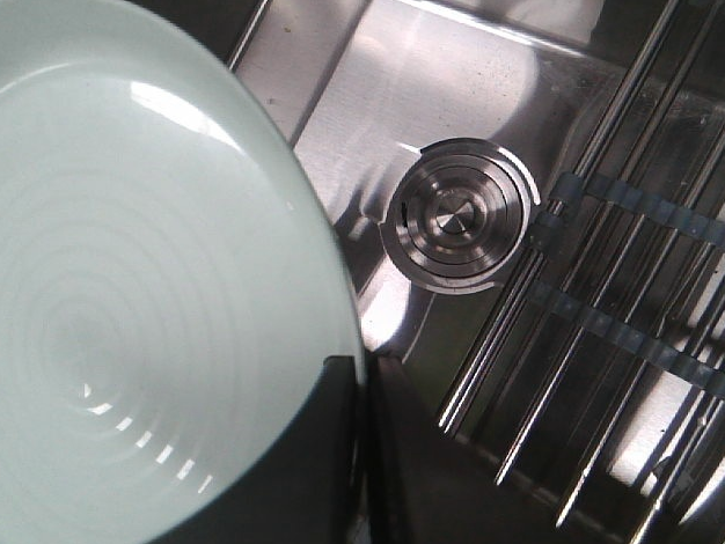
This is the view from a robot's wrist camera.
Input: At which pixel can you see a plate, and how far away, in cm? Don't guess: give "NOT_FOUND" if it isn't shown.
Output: (134, 298), 15.2 centimeters
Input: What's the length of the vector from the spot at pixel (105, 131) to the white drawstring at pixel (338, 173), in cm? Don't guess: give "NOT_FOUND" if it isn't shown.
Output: NOT_FOUND
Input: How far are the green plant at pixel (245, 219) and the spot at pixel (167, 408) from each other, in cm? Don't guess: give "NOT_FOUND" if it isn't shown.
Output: NOT_FOUND
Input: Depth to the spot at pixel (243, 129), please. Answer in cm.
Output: 14.1 centimeters
